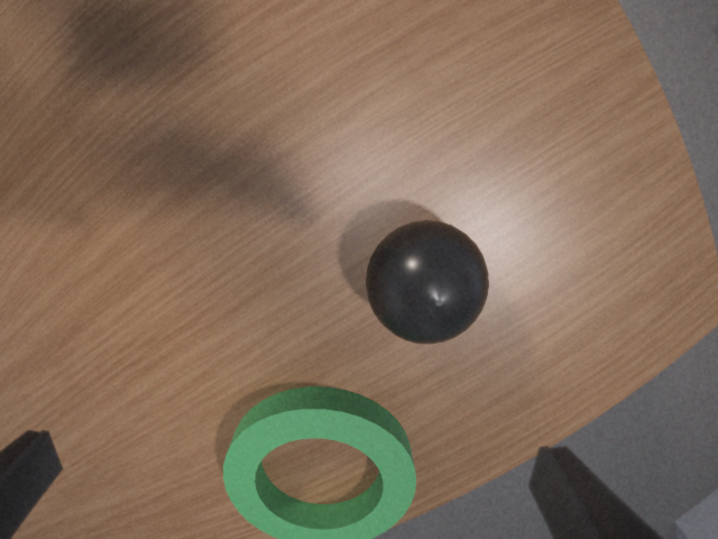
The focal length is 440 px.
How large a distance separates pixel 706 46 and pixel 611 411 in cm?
127.6

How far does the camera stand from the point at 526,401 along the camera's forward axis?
0.254 metres

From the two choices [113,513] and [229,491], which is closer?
[229,491]

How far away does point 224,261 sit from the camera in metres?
0.227

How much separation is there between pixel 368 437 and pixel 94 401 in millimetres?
181

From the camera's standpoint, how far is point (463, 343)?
0.242m

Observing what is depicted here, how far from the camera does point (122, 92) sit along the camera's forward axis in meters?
0.202

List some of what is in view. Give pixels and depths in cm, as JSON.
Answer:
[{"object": "ball", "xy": [426, 282], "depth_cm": 17.5}]

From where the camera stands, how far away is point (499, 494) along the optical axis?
140.0cm

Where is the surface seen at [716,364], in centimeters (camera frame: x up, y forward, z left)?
(-36.3, 130.2, -138.0)

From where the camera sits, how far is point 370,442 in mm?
231

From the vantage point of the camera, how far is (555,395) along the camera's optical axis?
254 mm

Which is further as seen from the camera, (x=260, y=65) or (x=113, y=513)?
(x=113, y=513)

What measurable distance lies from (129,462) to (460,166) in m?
0.286

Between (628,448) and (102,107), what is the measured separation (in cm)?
182.1

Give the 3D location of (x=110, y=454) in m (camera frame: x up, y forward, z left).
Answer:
(-0.131, 0.261, 0.174)

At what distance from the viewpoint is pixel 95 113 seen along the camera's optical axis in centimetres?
20.4

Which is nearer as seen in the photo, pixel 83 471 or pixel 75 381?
pixel 75 381
